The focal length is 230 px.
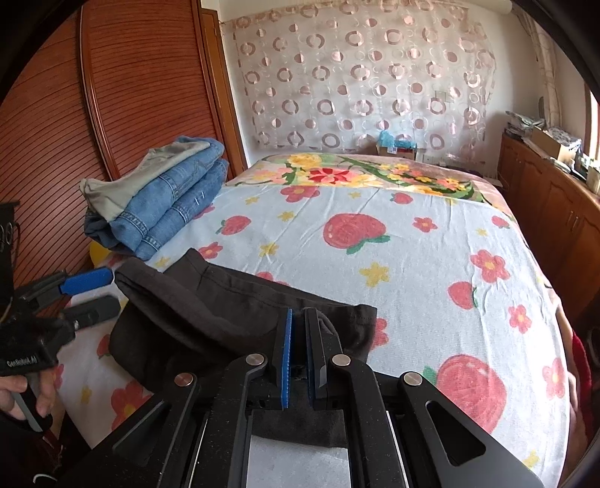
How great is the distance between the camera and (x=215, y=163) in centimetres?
41.2

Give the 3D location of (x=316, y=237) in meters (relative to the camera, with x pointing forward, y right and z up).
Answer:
(0.288, 0.023, 0.025)

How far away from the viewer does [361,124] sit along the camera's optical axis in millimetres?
1691

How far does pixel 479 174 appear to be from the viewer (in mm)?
1440

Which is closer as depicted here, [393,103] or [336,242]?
[336,242]

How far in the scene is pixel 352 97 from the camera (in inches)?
61.34

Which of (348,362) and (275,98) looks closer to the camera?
(348,362)

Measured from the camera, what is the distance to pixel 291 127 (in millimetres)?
1915

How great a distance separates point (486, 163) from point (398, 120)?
0.866 metres

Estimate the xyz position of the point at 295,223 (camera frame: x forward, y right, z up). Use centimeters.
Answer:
(31.8, -0.3, 4.7)

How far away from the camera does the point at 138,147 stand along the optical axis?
72.5 cm

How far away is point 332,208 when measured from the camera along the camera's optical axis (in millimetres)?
335

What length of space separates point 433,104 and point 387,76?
426mm

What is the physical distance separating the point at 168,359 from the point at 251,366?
138 mm

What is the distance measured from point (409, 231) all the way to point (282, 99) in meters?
2.040

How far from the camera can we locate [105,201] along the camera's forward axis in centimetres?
24.7

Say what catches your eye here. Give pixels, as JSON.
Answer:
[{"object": "wooden wardrobe", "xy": [113, 94]}]

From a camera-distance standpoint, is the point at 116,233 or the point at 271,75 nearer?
the point at 116,233
